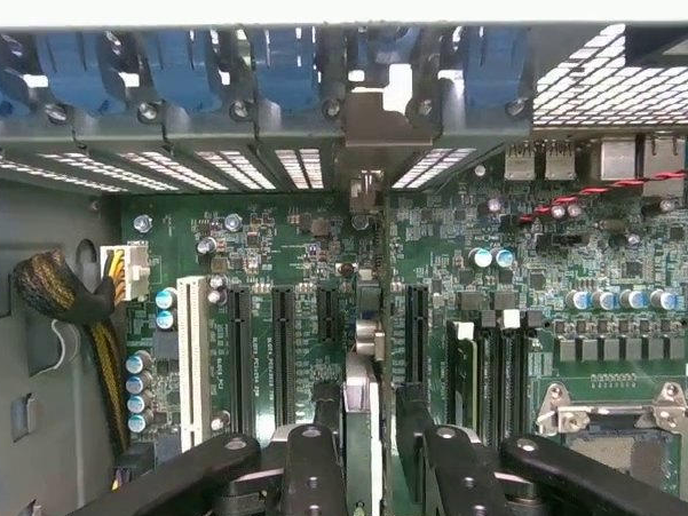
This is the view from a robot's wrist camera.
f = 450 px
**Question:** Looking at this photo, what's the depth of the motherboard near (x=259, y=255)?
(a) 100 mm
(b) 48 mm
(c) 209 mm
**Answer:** (c) 209 mm

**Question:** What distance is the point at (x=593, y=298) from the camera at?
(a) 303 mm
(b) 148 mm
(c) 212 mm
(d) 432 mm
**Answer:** (c) 212 mm

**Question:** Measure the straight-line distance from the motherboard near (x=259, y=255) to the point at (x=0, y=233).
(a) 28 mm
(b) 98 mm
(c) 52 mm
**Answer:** (b) 98 mm

